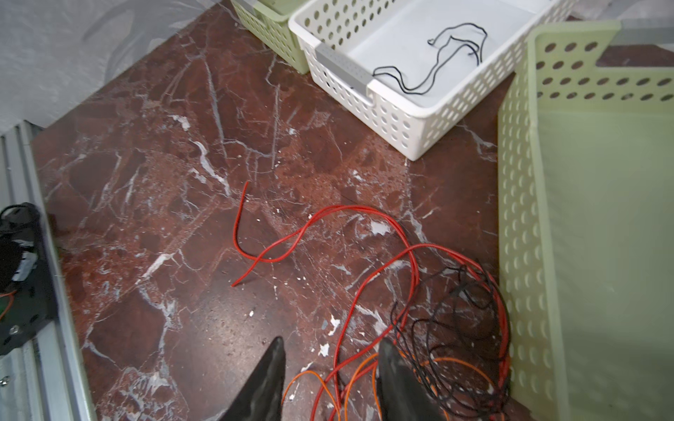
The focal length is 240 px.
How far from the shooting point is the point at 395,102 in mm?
208

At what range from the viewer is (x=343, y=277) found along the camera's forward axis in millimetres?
244

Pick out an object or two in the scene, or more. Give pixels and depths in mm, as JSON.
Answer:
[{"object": "white basket", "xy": [401, 123], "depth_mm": 233}]

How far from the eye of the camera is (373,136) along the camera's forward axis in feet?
0.980

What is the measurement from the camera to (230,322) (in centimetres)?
24.9

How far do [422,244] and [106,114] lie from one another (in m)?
0.552

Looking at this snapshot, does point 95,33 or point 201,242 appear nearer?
point 201,242

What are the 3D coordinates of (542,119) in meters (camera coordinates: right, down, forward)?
(0.237, -0.096, 0.261)

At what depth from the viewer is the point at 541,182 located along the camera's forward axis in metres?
0.160

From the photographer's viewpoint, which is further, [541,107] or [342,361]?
[541,107]

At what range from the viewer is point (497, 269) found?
0.723 ft

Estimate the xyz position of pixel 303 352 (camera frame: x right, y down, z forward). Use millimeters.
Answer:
(-24, 125, 226)

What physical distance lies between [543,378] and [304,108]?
342 millimetres

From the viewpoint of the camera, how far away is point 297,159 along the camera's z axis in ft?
1.010

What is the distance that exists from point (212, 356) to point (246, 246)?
108 mm

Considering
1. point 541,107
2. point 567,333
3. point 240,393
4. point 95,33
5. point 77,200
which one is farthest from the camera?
point 95,33

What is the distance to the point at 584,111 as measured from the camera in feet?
0.826

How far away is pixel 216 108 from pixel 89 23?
1.070 ft
